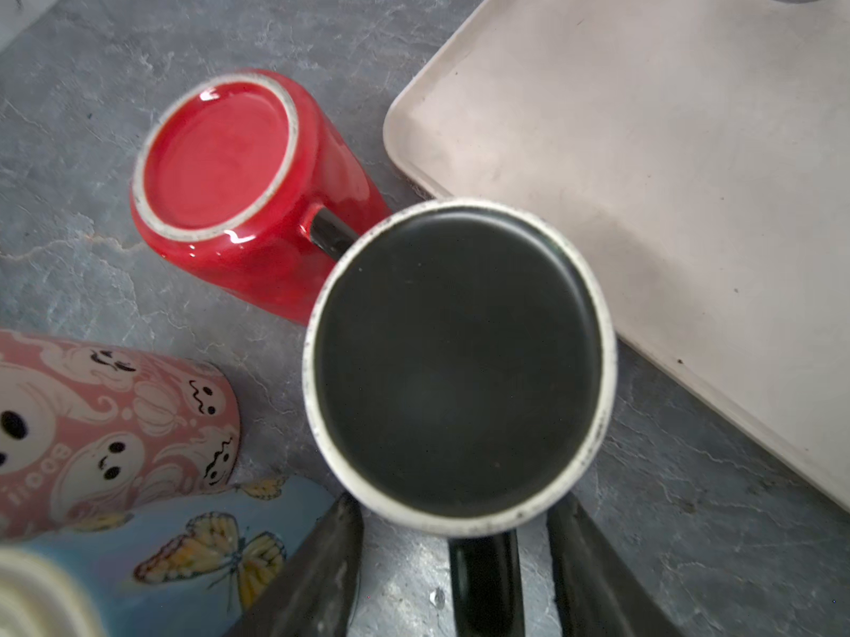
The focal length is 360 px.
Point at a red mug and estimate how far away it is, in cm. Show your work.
Location: (227, 166)
Edges: (192, 274), (319, 107)
Size in the image = sqrt((319 - 192)**2 + (274 - 107)**2) = 210 px
Real size ~ 7.8 cm
Depth = focal length * real size / size in the image = 360 * 7.8 / 210 = 13.4 cm
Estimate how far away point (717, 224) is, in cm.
17.6
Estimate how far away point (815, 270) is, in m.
0.16
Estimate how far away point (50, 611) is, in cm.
7.3
